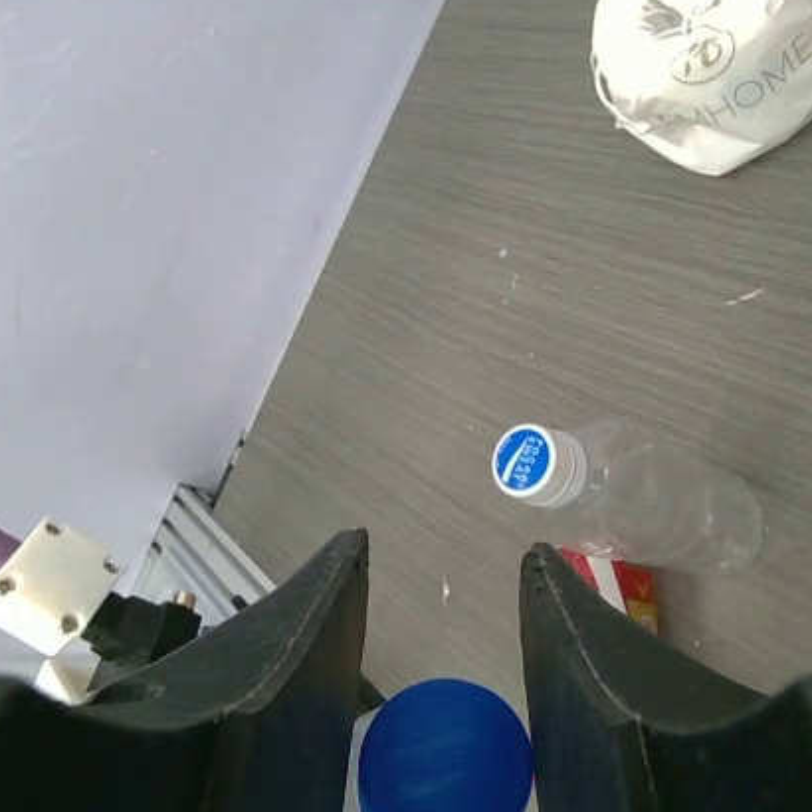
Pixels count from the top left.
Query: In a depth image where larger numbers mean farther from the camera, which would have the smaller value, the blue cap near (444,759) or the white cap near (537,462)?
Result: the blue cap
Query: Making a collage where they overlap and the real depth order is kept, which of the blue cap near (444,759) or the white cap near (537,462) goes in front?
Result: the blue cap
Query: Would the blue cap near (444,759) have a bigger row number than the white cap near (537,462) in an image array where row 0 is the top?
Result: yes
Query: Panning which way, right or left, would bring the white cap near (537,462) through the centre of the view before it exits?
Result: right
